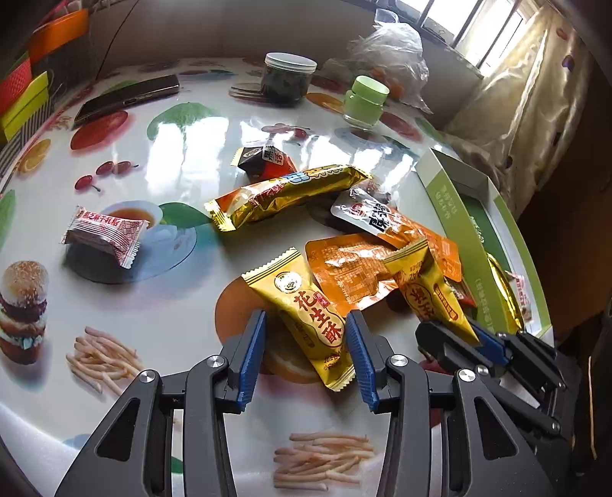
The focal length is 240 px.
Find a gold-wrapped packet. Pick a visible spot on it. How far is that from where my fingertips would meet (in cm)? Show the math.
Where the fingertips would meet: pixel (303, 318), depth ≈ 13.1 cm
Gold-wrapped packet: pixel (283, 282), depth ≈ 13.0 cm
Forward = object depth - fingertip depth = 13.0 - 13.1 = -0.1 cm
Right of the fingertips ≈ -1.1 cm
Down from the fingertips ≈ -2.1 cm
Distance = √(forward² + right² + down²) = √((-0.1)² + (-1.1)² + (-2.1)²) = 2.4 cm
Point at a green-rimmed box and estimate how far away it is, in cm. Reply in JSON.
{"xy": [451, 199], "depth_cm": 20.5}
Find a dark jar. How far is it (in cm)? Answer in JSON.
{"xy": [285, 80], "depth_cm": 24.1}
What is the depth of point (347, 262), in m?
0.151
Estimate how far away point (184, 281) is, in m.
0.126
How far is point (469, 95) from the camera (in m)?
0.481
